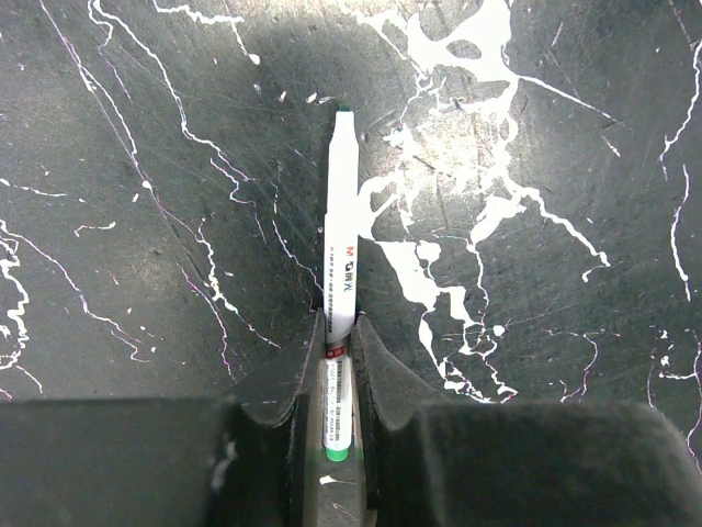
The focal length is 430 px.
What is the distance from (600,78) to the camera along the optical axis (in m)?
0.12

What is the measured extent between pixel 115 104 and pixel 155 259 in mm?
46

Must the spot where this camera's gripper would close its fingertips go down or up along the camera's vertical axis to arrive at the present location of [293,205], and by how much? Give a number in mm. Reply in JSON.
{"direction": "up", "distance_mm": 37}

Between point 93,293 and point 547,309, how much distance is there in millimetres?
156

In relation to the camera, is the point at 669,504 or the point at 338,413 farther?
the point at 338,413

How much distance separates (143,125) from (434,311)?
0.11 metres

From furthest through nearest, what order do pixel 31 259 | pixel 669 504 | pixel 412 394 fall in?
pixel 31 259
pixel 412 394
pixel 669 504

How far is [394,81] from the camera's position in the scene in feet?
0.39

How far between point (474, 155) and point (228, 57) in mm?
74

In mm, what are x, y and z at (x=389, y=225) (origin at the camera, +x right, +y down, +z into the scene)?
(15, -13, 136)

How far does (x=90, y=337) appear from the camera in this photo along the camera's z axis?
0.15 meters

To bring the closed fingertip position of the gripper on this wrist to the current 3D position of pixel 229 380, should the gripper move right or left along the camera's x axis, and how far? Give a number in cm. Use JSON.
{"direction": "left", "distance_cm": 4.0}

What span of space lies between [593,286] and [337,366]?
0.09 metres

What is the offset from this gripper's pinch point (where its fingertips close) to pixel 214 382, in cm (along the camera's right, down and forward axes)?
(-4.6, 2.4, 0.9)

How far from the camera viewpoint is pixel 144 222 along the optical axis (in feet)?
0.43

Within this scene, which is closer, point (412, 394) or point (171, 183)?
point (412, 394)

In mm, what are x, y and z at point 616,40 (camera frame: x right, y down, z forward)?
(75, -62, 116)

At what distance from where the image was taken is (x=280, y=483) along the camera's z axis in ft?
0.20

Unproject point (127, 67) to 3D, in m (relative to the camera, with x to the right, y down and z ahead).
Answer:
(-0.056, -0.052, 0.111)

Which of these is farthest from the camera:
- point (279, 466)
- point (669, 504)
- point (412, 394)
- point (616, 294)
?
point (616, 294)

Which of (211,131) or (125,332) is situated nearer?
(211,131)

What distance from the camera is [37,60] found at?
109mm

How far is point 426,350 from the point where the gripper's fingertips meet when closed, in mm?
36

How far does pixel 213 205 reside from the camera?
0.424 feet

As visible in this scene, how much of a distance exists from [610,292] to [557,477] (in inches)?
5.75

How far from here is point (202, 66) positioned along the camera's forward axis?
112 mm

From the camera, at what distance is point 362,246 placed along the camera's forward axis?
5.44 inches
